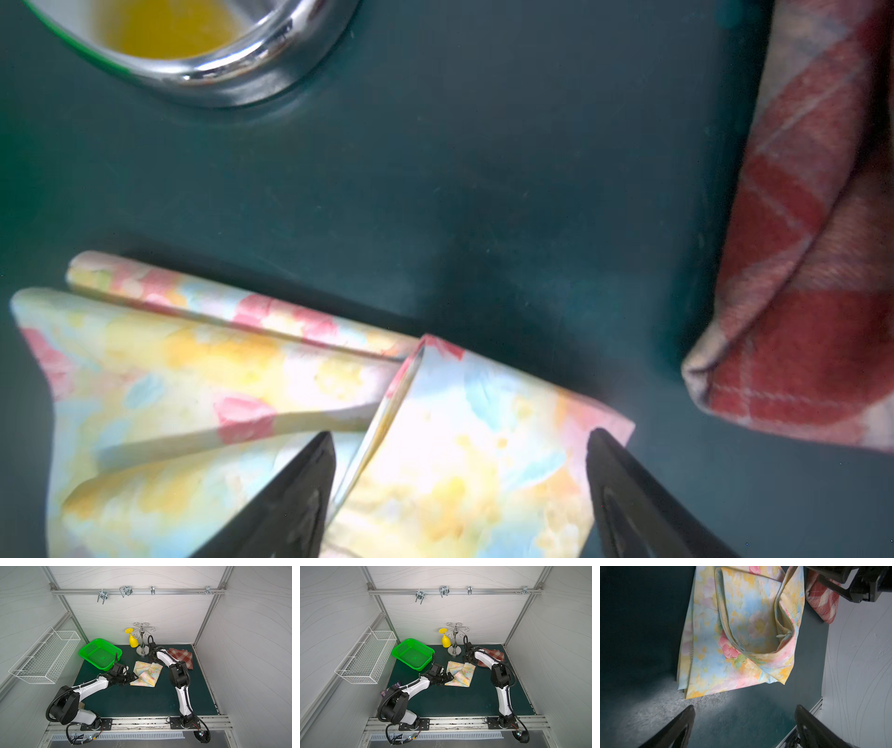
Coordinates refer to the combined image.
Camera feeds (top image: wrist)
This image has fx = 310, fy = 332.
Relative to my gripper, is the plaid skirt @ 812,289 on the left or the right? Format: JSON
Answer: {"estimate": "right"}
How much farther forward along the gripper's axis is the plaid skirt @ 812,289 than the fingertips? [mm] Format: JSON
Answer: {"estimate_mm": 35}
